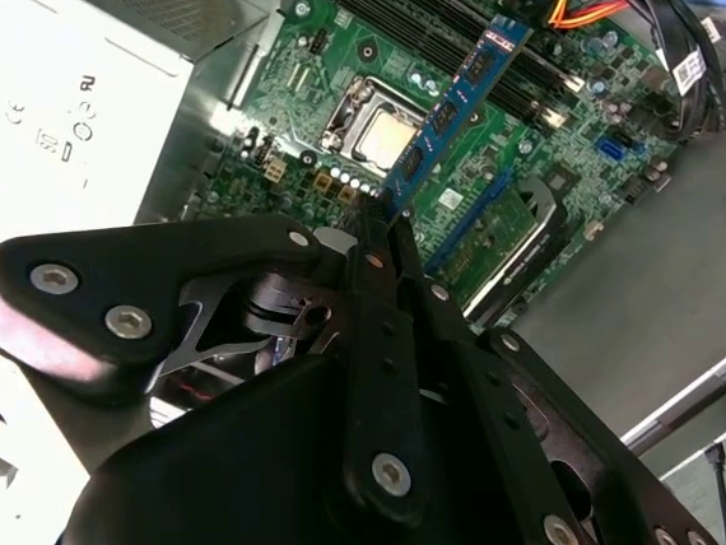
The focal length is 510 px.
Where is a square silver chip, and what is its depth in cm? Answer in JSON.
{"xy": [373, 124], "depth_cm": 30.6}
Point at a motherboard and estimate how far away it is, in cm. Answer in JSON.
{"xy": [316, 75], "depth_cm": 29.9}
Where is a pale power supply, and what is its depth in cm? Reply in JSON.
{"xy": [47, 89], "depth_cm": 16.8}
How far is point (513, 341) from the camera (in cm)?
12.3
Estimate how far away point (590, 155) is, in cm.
31.5
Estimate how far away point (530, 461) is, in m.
0.08
